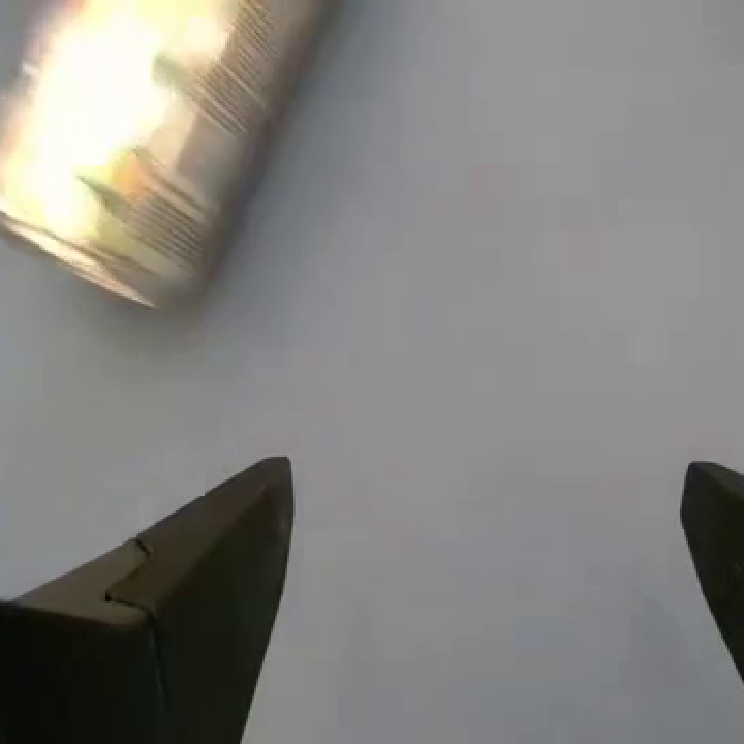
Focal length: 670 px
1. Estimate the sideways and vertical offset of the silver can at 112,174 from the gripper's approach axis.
left 9.6cm / up 4.4cm
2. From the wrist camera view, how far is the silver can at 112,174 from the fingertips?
13.6cm
